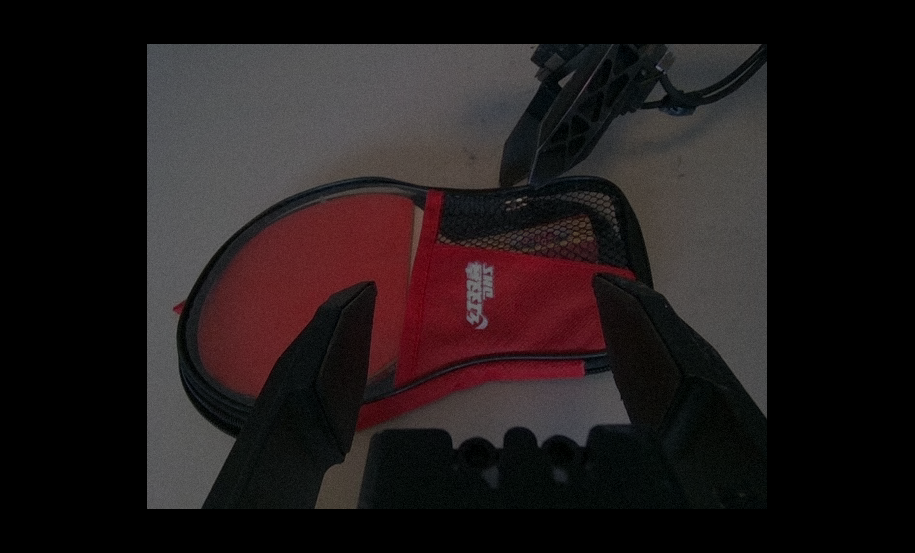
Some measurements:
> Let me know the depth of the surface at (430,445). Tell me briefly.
Depth: 2.4 in.
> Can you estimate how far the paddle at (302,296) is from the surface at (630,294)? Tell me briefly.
The distance is about 7.9 in.
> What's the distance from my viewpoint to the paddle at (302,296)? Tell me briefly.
9.4 in from the camera.
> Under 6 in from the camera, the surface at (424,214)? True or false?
false
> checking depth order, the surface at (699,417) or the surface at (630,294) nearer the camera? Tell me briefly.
The closer one is the surface at (699,417).
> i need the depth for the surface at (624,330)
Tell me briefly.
It's 3.9 in away.
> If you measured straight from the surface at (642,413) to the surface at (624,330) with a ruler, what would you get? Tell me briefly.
About 0.8 in apart.
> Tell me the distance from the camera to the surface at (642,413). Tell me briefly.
3.4 in or so.
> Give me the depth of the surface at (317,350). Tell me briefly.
3.3 in or so.
